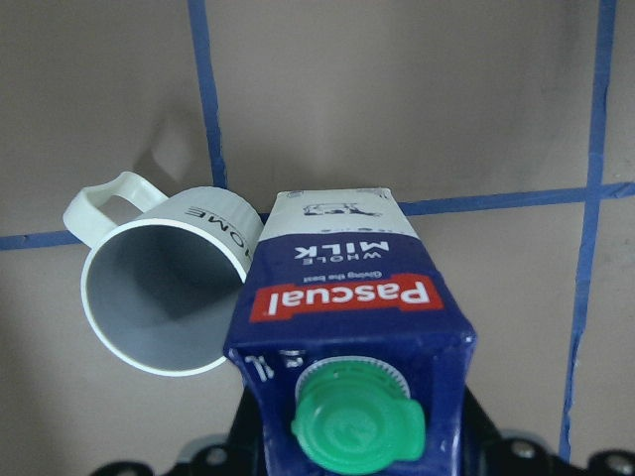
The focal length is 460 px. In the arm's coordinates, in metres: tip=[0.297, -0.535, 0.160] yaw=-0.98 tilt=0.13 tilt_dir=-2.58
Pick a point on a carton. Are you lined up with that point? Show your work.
Carton: at (351, 341)
Where the gripper would land: (337, 266)
Offset right in the image ≈ -0.002 m
Offset up in the image ≈ 0.041 m (as if seen from straight overhead; perspective puts the point's pixel below the landing spot)
Image right, in the arm's axes = (cos(yaw), sin(yaw)) = (cos(-0.98), sin(-0.98)) = (0.557, -0.830)
Image up, in the arm's axes = (-sin(yaw), cos(yaw)) = (0.830, 0.557)
Move = offset right · image right + offset up · image up = -0.002 · (0.557, -0.830) + 0.041 · (0.830, 0.557) = (0.033, 0.024) m
Goal = tip + move = (0.297, -0.535) + (0.033, 0.024) = (0.330, -0.511) m
Length of the move = √(0.033² + 0.024²) = 0.041 m
Lined up (within 0.02 m)? 0.041 ≥ 0.02, so no
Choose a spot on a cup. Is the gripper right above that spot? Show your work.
Cup: at (164, 275)
Where the gripper would land: (337, 266)
Offset right in the image ≈ -0.113 m
Offset up in the image ≈ 0.001 m
Image right, in the arm's axes = (cos(yaw), sin(yaw)) = (cos(-0.98), sin(-0.98)) = (0.557, -0.830)
Image up, in the arm's axes = (-sin(yaw), cos(yaw)) = (0.830, 0.557)
Move = offset right · image right + offset up · image up = -0.113 · (0.557, -0.830) + 0.001 · (0.830, 0.557) = (-0.062, 0.094) m
Goal = tip + move = (0.297, -0.535) + (-0.062, 0.094) = (0.235, -0.441) m
Length of the move = √((-0.062)² + 0.094²) = 0.113 m
Lined up (within 0.02 m)? 0.113 ≥ 0.02, so no
